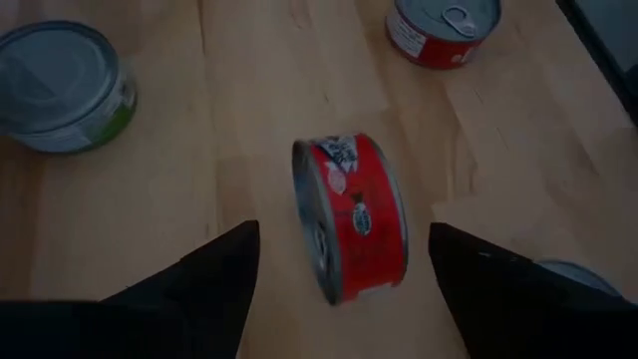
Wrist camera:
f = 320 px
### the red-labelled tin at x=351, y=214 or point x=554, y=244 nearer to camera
red-labelled tin at x=351, y=214

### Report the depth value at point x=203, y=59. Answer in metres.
0.252

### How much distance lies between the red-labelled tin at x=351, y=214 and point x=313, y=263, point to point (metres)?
0.081

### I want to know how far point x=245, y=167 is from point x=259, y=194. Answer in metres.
0.023

